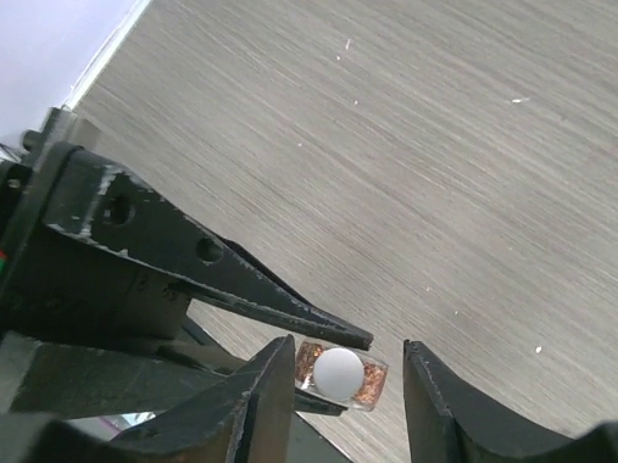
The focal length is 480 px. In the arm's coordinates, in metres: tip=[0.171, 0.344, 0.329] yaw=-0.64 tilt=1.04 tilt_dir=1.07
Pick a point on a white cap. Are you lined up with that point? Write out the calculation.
White cap: at (338, 368)
Where the gripper would land, going straight down: (346, 349)
Gap right in the image ≈ -0.002 m
Gap up in the image ≈ -0.006 m
Image right, in the arm's axes = (cos(yaw), sin(yaw)) = (cos(-0.64), sin(-0.64)) = (0.802, -0.597)
Image up, in the arm's axes = (-sin(yaw), cos(yaw)) = (0.597, 0.802)
Move = gap right * image right + gap up * image up = -0.002 * (0.802, -0.597) + (-0.006) * (0.597, 0.802) = (-0.005, -0.004) m
New position = tip + move = (0.171, 0.344) + (-0.005, -0.004) = (0.166, 0.340) m
Distance to move = sqrt((-0.005)^2 + (-0.004)^2) = 0.006 m
Lined up (within 0.02 m)? 0.006 < 0.02, so yes
